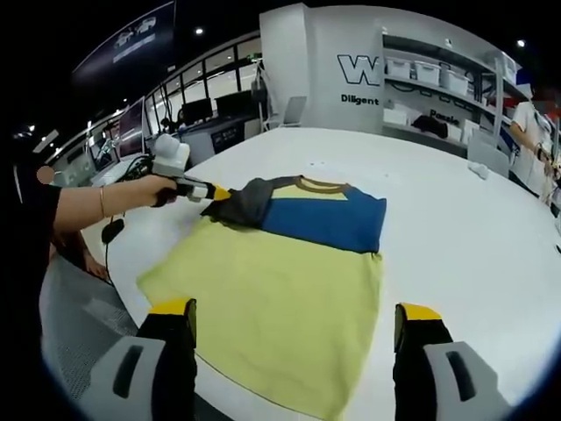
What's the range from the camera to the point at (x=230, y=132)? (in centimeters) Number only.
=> 209.0
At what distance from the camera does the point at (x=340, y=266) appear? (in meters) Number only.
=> 0.252
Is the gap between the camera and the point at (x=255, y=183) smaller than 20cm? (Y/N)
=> N
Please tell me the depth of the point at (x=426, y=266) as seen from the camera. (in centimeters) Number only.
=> 22.6
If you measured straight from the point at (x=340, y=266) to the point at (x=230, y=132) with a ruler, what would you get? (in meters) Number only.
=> 2.335
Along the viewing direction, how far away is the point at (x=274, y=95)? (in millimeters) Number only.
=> 2132
